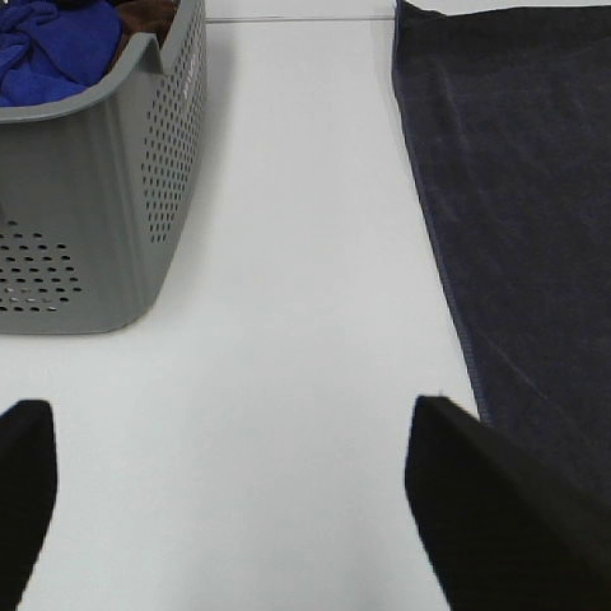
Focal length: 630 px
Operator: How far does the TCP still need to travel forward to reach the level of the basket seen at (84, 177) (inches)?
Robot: Approximately 8.2 inches.
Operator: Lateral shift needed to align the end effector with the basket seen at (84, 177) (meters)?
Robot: 0.069 meters to the left.
